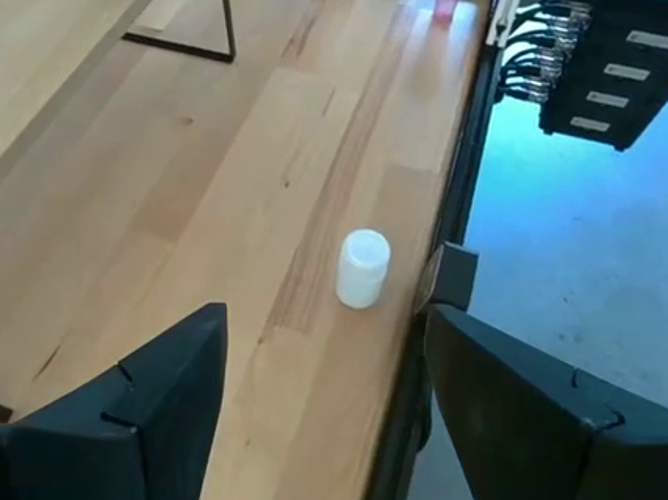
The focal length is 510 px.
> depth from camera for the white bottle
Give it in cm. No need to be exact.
33 centimeters
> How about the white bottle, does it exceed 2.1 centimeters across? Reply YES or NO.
YES
